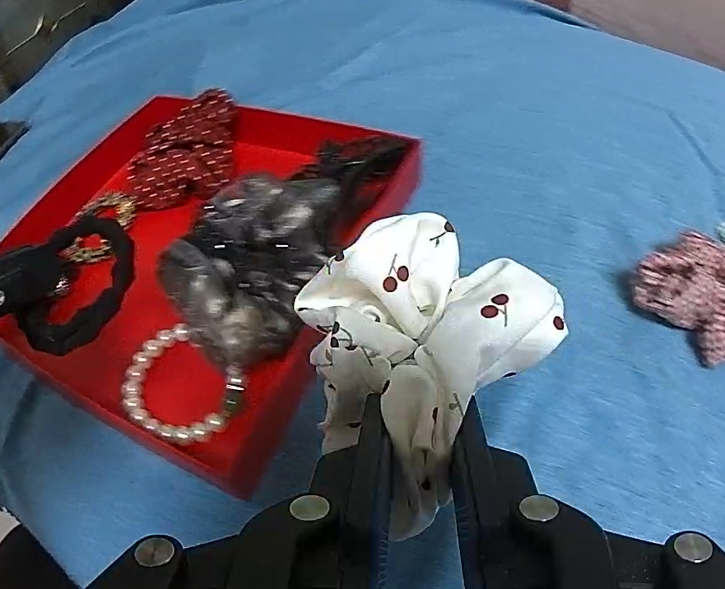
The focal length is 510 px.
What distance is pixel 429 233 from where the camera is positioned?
134 mm

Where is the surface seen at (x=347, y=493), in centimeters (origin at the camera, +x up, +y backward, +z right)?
(-3.6, -8.6, -0.3)

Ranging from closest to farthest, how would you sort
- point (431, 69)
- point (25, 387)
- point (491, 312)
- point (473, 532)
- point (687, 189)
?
1. point (473, 532)
2. point (491, 312)
3. point (25, 387)
4. point (687, 189)
5. point (431, 69)

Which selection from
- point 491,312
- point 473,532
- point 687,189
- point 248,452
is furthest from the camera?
point 687,189

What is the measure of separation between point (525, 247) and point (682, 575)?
25.2cm

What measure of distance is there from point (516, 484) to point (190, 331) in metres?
0.181

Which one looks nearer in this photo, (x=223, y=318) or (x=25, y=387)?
(x=223, y=318)

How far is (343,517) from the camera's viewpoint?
8.0 cm

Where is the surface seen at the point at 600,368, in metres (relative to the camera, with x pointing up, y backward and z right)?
(-0.038, -0.234, 0.119)

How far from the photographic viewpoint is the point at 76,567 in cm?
19.5

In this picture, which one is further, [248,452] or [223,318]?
[223,318]

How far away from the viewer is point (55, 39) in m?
0.834

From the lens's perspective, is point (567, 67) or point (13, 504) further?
point (567, 67)

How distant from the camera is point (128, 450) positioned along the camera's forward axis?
0.747 ft

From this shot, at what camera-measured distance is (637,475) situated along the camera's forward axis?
196mm

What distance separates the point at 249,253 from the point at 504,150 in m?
0.211

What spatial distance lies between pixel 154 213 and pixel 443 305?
0.887 feet

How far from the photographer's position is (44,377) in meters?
0.237

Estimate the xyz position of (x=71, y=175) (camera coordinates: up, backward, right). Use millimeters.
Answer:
(84, -319, -215)

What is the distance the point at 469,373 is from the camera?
0.106 meters

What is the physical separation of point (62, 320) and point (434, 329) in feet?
0.845

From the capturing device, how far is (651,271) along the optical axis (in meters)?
0.240

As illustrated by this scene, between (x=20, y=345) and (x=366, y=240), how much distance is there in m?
0.256
